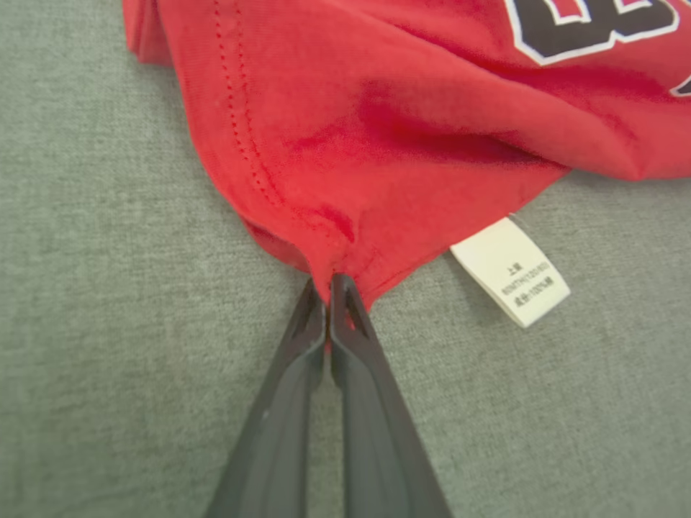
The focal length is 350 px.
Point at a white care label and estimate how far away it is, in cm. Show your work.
Pixel: (499, 254)
Edges: (478, 232), (548, 311)
Size in the image = sqrt((548 - 478)^2 + (311 - 232)^2) = 106 px
Real size: about 3.1 cm
Depth = focal length * real size / size in the image = 350 * 3.1 / 106 = 10.2 cm
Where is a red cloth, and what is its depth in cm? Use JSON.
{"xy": [390, 119], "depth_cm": 10.9}
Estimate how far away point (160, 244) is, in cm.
8.8
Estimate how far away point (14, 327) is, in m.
0.07
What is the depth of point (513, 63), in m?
0.13
